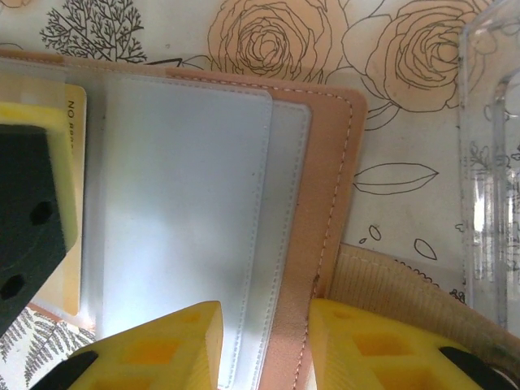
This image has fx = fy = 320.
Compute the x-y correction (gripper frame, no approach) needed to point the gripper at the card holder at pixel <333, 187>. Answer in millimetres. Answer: Right 18 millimetres, then up 37 millimetres.
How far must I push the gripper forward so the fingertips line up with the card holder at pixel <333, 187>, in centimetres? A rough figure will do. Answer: 1 centimetre.
